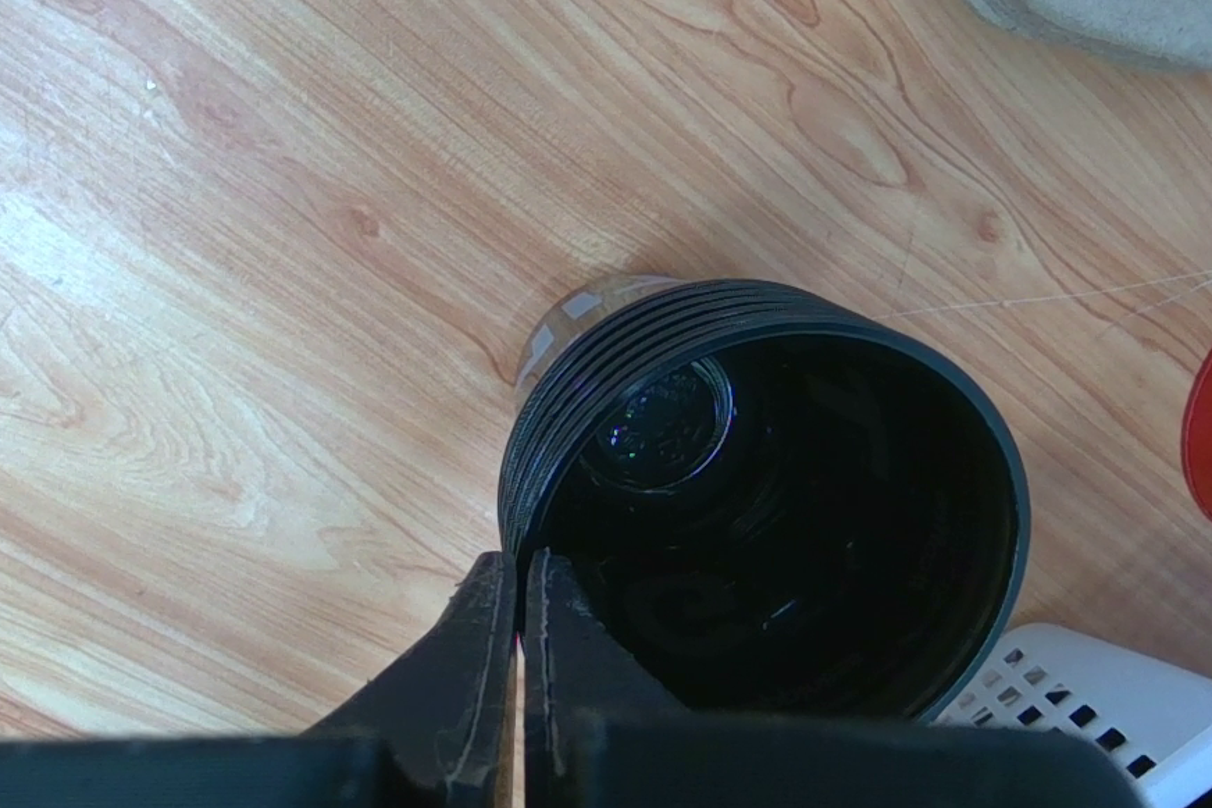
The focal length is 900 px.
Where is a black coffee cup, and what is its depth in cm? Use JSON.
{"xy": [760, 470], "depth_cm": 20.9}
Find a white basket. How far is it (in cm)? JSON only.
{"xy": [1180, 728], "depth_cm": 22.5}
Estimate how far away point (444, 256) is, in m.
0.253
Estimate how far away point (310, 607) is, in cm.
28.8
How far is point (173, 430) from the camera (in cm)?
26.3
